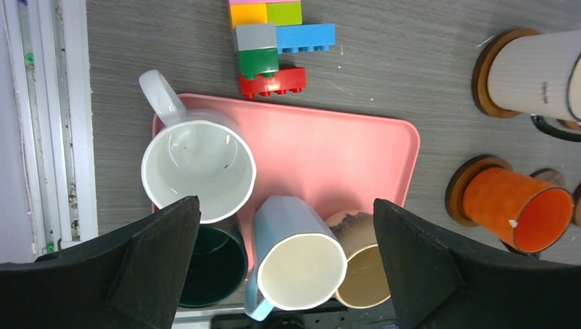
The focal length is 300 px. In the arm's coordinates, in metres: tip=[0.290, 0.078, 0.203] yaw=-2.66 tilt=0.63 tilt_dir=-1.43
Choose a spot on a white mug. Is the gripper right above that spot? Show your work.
White mug: at (199, 168)
Spot straight below the gripper: (247, 135)
Error right in the image: about -0.054 m
Error up in the image: about -0.033 m
Image right, in the arm's axes = (cos(yaw), sin(yaw)) = (cos(-2.66), sin(-2.66)) = (-0.886, -0.463)
Image up, in the arm's axes = (-sin(yaw), cos(yaw)) = (0.463, -0.886)
Move = error right * image right + error up * image up = -0.054 * (-0.886, -0.463) + (-0.033) * (0.463, -0.886) = (0.033, 0.054) m
Target = tip + move = (0.290, 0.078) + (0.033, 0.054) = (0.323, 0.132) m
Distance to move = sqrt(0.033^2 + 0.054^2) = 0.063 m
Lined up (within 0.02 m)? 0.063 >= 0.02, so no
